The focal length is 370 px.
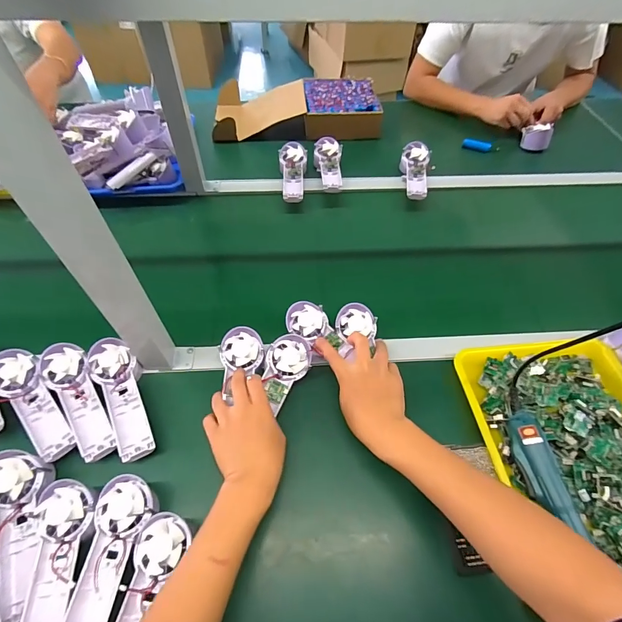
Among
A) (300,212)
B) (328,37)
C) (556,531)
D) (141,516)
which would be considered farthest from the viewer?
(328,37)

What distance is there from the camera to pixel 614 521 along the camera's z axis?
431 mm

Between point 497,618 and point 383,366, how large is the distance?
0.29 metres

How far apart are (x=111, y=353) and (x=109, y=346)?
0.40 inches

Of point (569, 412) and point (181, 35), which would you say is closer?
point (569, 412)

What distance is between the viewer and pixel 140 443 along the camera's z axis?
0.48 meters

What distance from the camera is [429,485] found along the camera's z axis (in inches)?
15.60

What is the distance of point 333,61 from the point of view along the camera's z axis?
2.16 m

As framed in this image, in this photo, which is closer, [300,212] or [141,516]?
[141,516]

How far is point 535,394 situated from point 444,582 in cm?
27.4

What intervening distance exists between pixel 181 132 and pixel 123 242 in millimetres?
303

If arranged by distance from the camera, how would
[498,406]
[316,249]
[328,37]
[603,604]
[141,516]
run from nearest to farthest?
[603,604] < [141,516] < [498,406] < [316,249] < [328,37]

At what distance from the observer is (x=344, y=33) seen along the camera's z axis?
6.415 feet

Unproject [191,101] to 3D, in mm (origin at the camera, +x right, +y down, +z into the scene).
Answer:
(-362, -632, 1109)

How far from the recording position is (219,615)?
0.34m

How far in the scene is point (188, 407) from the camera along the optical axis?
1.920 feet

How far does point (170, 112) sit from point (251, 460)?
0.61 m

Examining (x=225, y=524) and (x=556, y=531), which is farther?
(x=225, y=524)

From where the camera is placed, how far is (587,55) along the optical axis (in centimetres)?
96.7

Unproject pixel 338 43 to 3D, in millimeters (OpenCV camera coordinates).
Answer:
(151, -1454, 1993)

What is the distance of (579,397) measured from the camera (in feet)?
1.66

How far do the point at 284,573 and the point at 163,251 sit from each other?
0.74 metres

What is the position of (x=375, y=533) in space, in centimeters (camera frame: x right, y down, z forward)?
(7.7, 26.7, 44.0)
